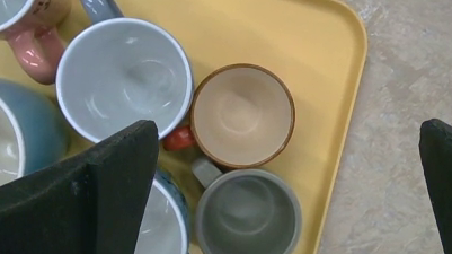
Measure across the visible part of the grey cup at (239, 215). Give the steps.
Physical size ≈ 6.5 cm
Opposite edges: (196, 218), (300, 213)
Size in the image = sqrt((300 - 196)^2 + (218 - 213)^2) = 104 px
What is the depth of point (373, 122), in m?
0.346
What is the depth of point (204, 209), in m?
0.271
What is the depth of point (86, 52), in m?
0.234
